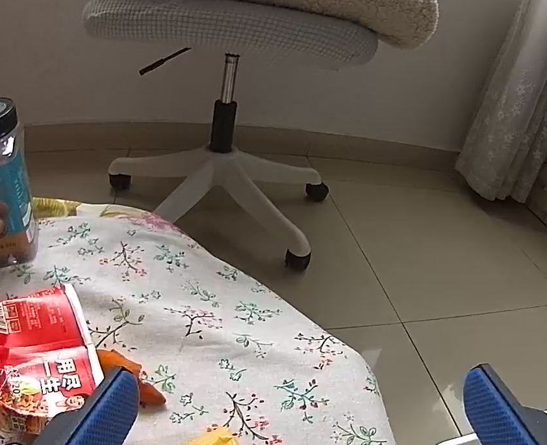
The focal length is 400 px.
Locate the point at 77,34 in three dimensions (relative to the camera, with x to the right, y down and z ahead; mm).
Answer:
(-584, -563, 994)

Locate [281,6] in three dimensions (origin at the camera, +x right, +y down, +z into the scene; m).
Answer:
(0.007, -0.318, 0.531)

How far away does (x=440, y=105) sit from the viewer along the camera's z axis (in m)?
1.354

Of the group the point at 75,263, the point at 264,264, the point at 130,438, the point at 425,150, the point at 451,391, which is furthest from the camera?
the point at 425,150

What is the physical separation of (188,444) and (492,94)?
1365 mm

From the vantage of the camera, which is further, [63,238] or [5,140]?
[63,238]

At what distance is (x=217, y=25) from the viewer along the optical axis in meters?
0.518

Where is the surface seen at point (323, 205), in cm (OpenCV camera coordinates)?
(13.7, -4.8, 109.2)

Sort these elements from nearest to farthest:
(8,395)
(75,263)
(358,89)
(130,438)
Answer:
(8,395) < (130,438) < (75,263) < (358,89)

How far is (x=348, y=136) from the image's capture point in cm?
135.7

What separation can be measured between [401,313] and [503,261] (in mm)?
468

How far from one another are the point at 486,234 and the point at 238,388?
1088mm

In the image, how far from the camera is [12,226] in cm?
33.9

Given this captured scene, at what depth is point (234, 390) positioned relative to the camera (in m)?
0.294

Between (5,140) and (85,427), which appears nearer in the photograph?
(85,427)

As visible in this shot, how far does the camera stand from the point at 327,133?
4.431 ft

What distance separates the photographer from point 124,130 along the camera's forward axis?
119.2 cm

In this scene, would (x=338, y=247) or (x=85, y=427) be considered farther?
(x=338, y=247)

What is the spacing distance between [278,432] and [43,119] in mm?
1229

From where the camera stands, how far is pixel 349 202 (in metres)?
1.134

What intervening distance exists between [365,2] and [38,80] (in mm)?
1015

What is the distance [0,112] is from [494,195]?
1380mm

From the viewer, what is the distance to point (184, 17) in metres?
0.503
